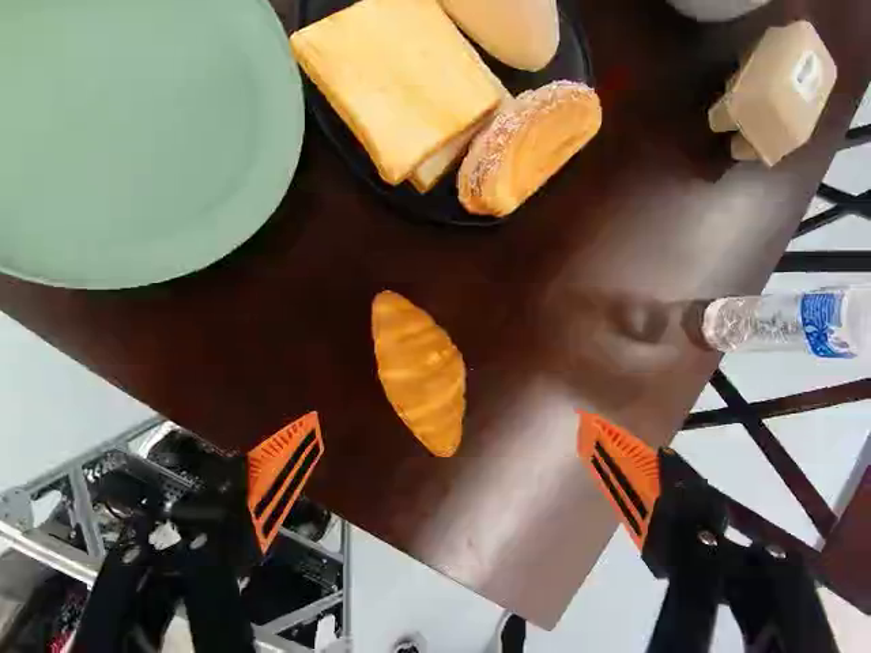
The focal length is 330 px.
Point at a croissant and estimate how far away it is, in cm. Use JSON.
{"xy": [419, 374], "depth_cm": 24.2}
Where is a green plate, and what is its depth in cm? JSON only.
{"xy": [136, 136], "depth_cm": 21.6}
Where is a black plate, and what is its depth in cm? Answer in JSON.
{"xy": [393, 193], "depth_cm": 26.1}
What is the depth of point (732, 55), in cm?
36.7
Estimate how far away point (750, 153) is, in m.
0.357
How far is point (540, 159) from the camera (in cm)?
24.7
